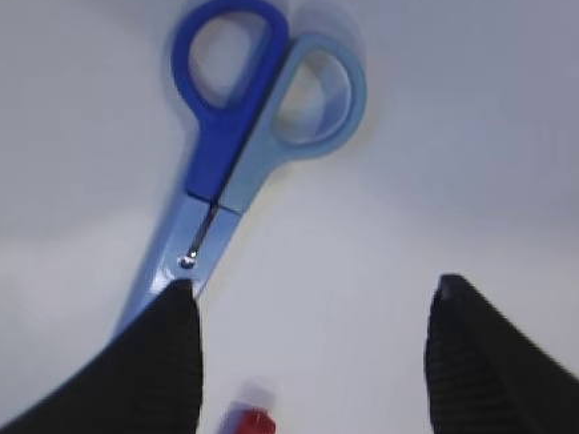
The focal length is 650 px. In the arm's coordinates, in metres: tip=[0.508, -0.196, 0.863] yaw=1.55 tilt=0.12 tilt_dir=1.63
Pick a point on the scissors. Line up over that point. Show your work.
Scissors: at (229, 144)
Where the gripper would land: (279, 153)
Gap right in the picture ≈ -0.014 m
Gap up in the picture ≈ 0.004 m
Picture right, in the arm's axes = (cos(yaw), sin(yaw)) = (cos(1.55), sin(1.55)) = (0.021, 1.000)
Picture up, in the arm's axes = (-sin(yaw), cos(yaw)) = (-1.000, 0.021)
Move = gap right × picture right + gap up × picture up = -0.014 × (0.021, 1.000) + 0.004 × (-1.000, 0.021) = (-0.004, -0.014) m
Goal = tip + move = (0.508, -0.196) + (-0.004, -0.014) = (0.504, -0.210) m
Length of the move = √((-0.004)² + (-0.014)²) = 0.015 m
Lined up before the move (within 0.02 m)? 0.015 < 0.02, so yes
